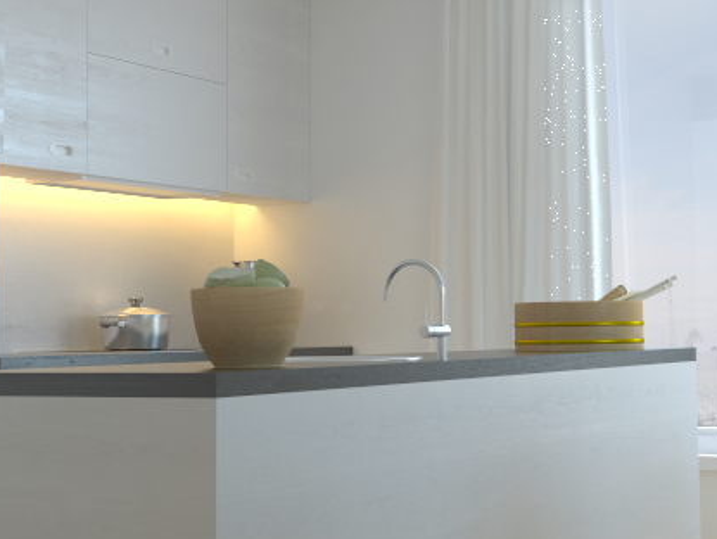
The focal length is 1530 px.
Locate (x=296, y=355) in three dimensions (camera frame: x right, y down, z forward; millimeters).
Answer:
(-235, 326, 5943)

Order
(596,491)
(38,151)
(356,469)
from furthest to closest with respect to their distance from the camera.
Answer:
(38,151)
(596,491)
(356,469)

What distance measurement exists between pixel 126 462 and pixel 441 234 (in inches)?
141

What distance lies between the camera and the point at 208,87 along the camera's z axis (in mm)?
5830

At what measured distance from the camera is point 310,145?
6437 millimetres

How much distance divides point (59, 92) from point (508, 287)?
1.85m

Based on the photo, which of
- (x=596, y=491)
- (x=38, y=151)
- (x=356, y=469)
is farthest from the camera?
(x=38, y=151)

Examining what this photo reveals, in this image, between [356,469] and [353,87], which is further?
[353,87]

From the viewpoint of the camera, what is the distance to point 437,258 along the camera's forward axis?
6027 mm

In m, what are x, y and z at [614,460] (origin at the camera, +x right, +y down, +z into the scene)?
(0.65, 0.49, 3.90)

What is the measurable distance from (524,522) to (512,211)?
2554 millimetres

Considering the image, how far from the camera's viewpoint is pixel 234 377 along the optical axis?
2484mm

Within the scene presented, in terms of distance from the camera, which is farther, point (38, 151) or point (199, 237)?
point (199, 237)

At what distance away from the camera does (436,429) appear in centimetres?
307

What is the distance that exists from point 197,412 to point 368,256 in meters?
3.84

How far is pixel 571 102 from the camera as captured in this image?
5.76 metres

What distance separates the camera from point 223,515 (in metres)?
2.45

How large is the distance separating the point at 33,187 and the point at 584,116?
2.04 m

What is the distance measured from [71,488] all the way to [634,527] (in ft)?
6.21

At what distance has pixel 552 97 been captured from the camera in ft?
19.0

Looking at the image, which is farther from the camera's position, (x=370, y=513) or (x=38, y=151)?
(x=38, y=151)

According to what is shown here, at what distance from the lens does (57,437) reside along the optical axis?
2.60 m

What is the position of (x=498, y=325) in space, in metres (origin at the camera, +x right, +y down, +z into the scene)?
(0.54, 0.22, 5.89)
